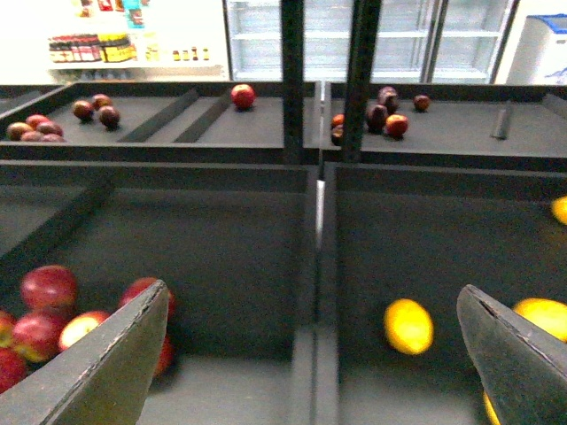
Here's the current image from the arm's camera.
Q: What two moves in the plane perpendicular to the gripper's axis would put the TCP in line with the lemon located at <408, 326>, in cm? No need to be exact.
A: right by 16; down by 31
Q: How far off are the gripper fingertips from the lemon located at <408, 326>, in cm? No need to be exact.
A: 44
